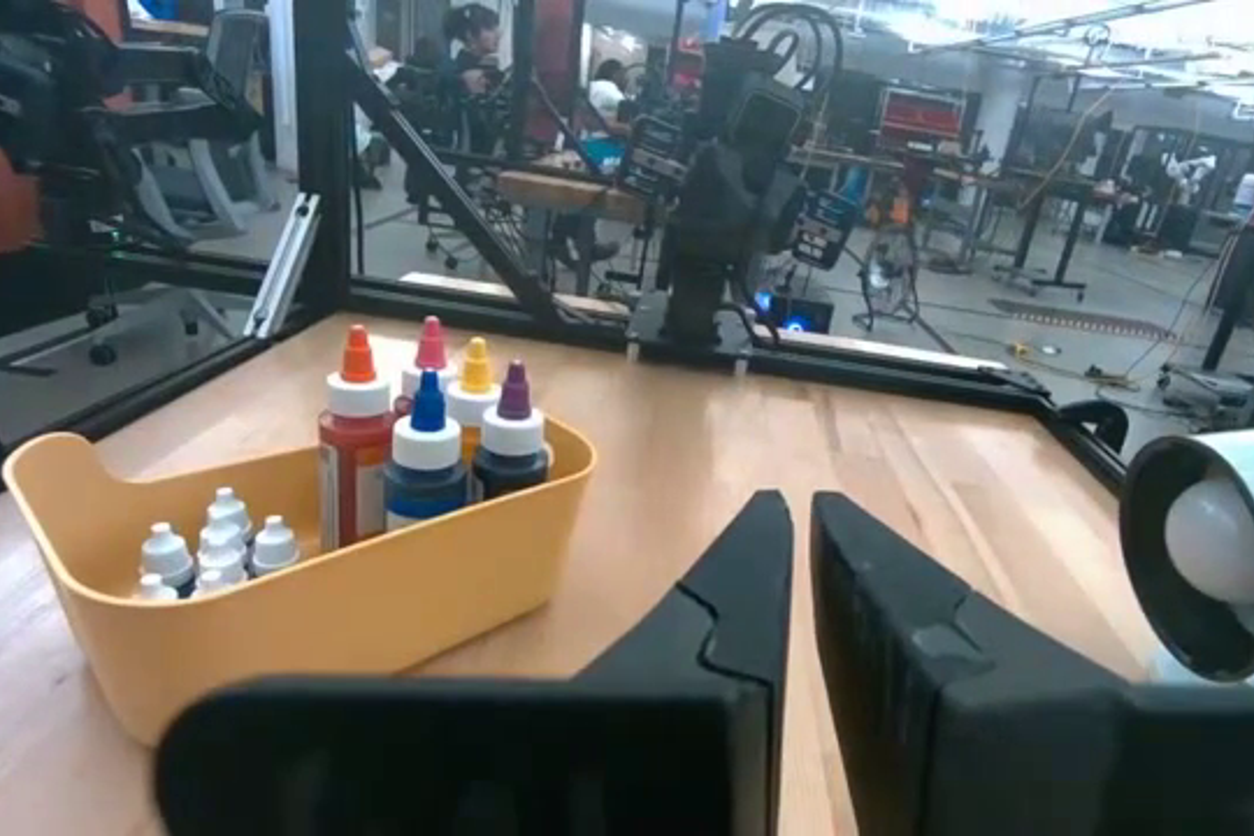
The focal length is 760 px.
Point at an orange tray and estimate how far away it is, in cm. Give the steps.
Pixel: (379, 602)
Endpoints: (55, 591), (559, 574)
Size in the image = √((559 - 55)² + (591 - 574)²) = 504 px
True size ≈ 18.2 cm
Depth = focal length × true size / size in the image = 760 × 18.2 / 504 = 27.4 cm
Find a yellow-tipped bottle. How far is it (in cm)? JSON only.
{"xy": [472, 395], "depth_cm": 34.9}
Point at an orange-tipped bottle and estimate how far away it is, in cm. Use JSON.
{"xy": [358, 416], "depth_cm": 32.3}
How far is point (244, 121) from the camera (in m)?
0.956
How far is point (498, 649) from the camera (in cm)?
33.4
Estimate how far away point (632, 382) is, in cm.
68.9
